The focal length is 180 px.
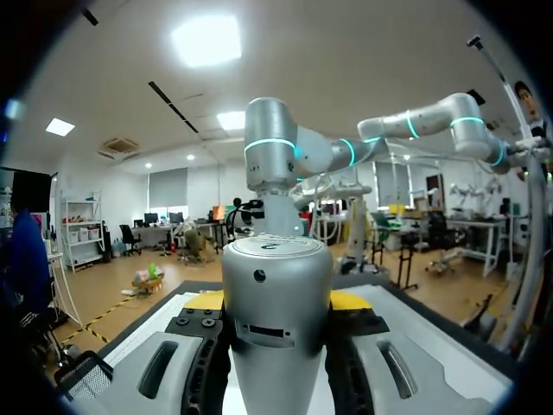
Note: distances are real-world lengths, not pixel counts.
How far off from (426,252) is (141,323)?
14.348 feet

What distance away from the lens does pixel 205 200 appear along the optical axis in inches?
184.53

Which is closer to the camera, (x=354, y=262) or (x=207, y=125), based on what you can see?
(x=354, y=262)

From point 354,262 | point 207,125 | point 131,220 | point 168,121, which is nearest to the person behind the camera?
point 354,262

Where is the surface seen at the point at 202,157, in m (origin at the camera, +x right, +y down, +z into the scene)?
(-2.044, -1.472, 4.315)

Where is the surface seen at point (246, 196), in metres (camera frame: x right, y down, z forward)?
(-0.913, -0.465, 4.813)

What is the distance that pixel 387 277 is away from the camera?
5.447 ft

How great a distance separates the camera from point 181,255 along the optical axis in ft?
13.013

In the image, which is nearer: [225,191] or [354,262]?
[354,262]

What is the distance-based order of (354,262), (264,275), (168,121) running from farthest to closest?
(168,121)
(354,262)
(264,275)

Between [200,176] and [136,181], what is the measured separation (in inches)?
87.81

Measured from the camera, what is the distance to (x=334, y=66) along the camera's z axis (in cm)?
155.5

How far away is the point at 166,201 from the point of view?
4.524 meters

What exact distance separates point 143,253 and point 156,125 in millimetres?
3395

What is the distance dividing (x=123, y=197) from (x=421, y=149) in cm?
846.6

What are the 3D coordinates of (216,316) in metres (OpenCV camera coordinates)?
(-0.031, 0.048, 0.073)

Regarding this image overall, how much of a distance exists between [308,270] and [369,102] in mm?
3153

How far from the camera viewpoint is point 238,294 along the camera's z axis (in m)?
0.070

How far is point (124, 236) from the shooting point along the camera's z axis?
359.0 centimetres

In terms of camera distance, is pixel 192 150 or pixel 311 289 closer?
pixel 311 289

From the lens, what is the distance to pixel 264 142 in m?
0.305

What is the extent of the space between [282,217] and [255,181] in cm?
7.9

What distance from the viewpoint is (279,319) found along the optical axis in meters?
0.065
